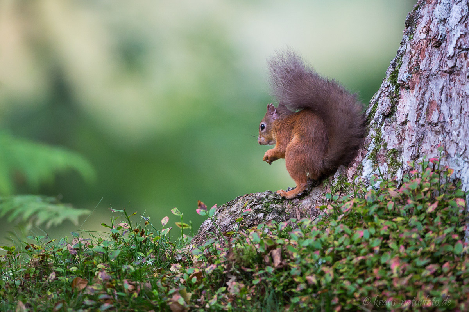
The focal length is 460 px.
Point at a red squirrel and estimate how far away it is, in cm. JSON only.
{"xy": [309, 122], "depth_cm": 67.4}
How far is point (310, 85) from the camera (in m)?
0.650
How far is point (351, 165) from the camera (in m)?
0.629
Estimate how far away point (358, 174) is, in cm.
60.8
